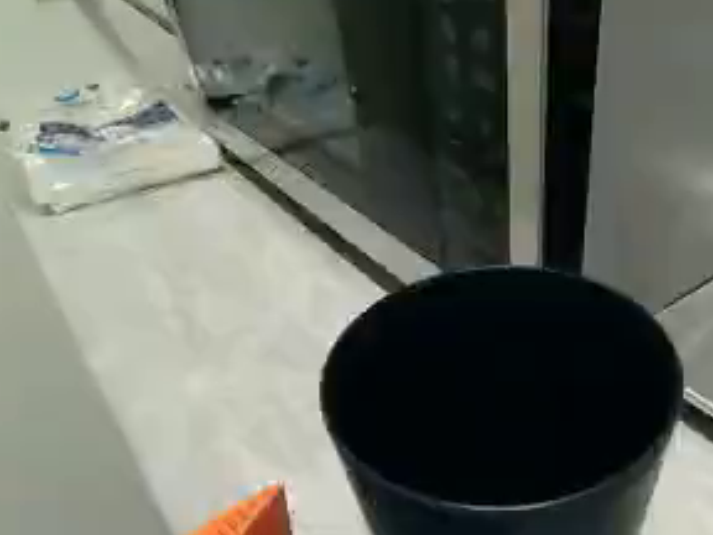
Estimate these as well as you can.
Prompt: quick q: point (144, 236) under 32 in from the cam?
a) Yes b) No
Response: a

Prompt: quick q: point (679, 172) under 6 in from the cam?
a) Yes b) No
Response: b

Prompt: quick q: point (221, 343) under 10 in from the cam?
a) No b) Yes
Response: a

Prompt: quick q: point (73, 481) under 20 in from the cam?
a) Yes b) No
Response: b

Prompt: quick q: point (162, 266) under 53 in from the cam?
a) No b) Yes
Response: b

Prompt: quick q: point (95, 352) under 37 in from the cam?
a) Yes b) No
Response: a

